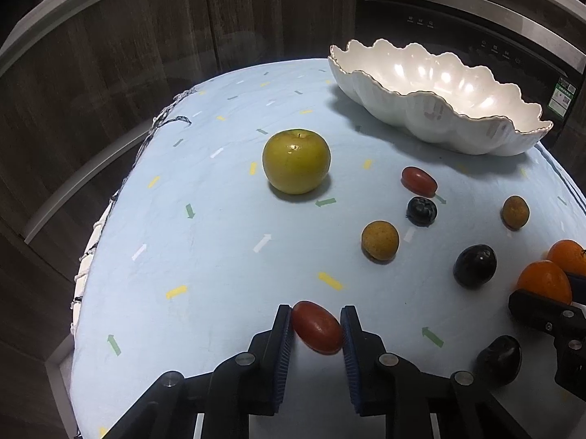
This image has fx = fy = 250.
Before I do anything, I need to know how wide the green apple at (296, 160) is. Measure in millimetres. 46 mm
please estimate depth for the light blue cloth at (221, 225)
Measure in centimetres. 16.3 cm
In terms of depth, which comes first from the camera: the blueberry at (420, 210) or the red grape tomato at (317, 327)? the red grape tomato
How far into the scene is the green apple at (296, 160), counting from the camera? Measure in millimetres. 149 mm
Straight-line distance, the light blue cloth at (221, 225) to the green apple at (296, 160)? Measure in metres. 0.067 m
